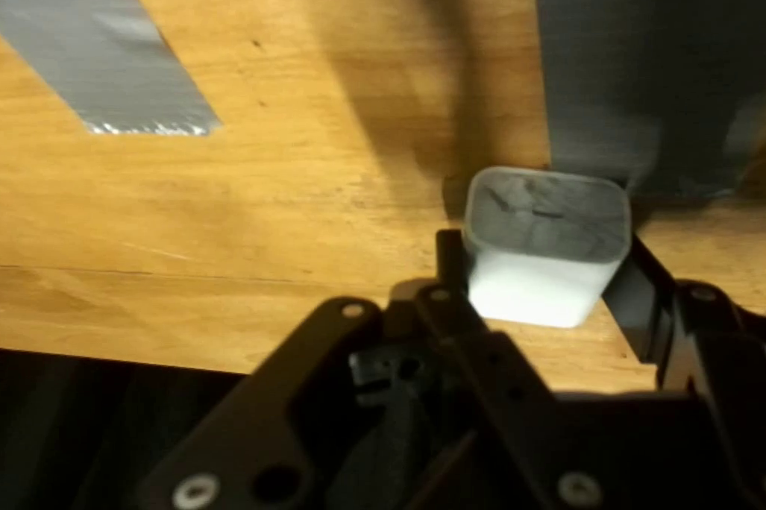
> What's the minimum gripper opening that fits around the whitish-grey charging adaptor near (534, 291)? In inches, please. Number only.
1.6
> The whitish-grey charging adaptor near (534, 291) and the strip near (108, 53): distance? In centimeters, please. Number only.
12.7
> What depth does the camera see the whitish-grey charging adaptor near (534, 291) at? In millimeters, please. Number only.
151
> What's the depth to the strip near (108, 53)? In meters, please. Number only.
0.140
